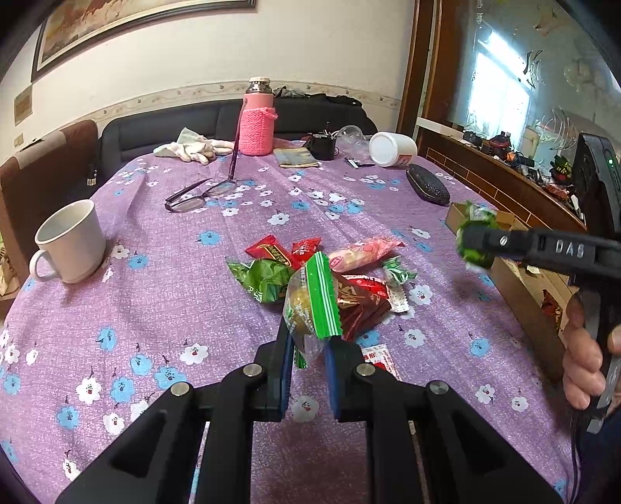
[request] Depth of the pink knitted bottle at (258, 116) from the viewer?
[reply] 43.5 centimeters
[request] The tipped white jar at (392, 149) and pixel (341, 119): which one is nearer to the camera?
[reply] The tipped white jar at (392, 149)
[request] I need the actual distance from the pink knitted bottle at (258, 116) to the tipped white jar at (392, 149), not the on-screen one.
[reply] 30.5 centimeters
